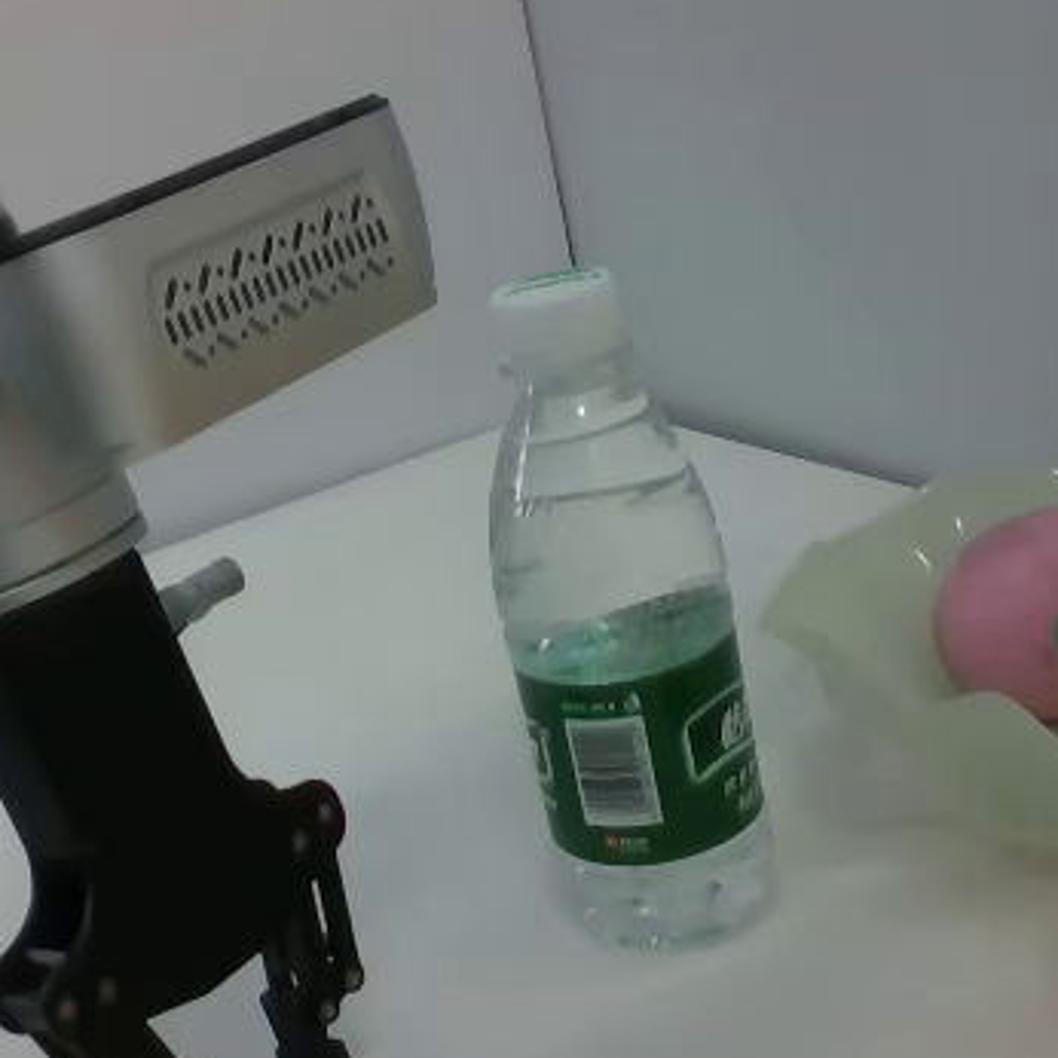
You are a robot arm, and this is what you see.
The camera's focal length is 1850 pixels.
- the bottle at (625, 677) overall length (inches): 7.0
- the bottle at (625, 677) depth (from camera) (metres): 0.462
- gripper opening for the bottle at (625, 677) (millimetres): 58
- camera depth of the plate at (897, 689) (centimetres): 54.3
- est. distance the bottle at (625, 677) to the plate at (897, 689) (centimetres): 11.8
